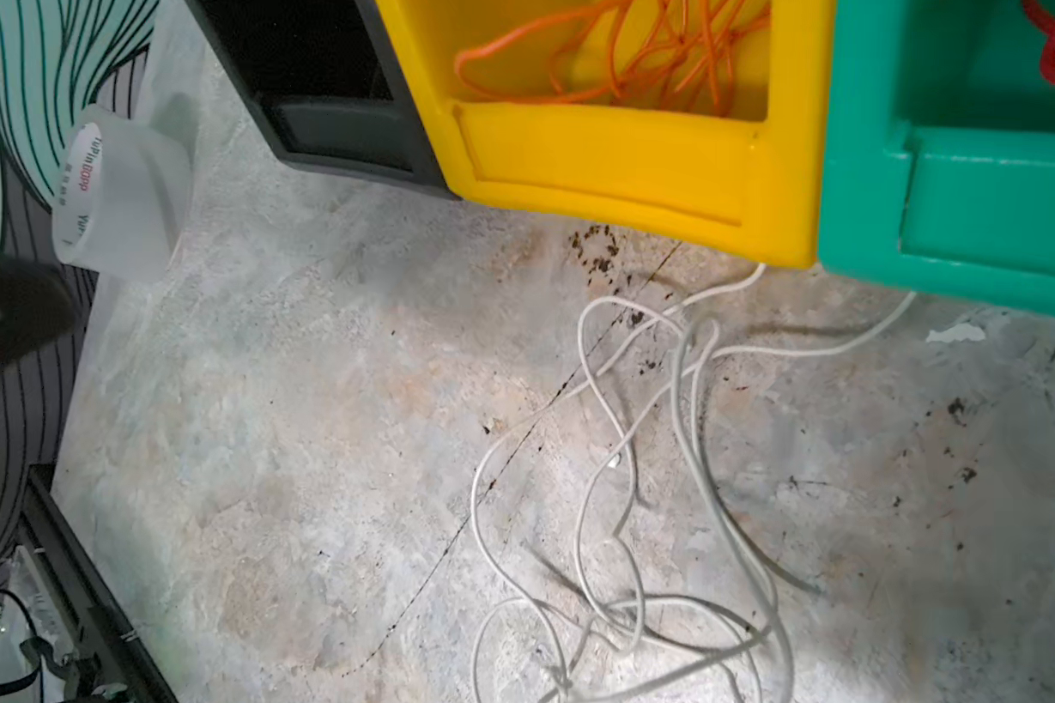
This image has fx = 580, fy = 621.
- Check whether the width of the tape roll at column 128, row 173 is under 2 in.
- no
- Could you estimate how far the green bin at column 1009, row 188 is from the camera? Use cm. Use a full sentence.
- Along the camera's viewing axis, the green bin at column 1009, row 188 is 9 cm out.
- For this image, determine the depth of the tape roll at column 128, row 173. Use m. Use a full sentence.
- The z-distance from the camera to the tape roll at column 128, row 173 is 0.36 m.
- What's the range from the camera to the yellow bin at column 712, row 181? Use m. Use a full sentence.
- In this image, the depth of the yellow bin at column 712, row 181 is roughly 0.13 m.
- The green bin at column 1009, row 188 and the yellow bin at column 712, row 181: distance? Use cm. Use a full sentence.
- The Euclidean distance from the green bin at column 1009, row 188 to the yellow bin at column 712, row 181 measures 6 cm.
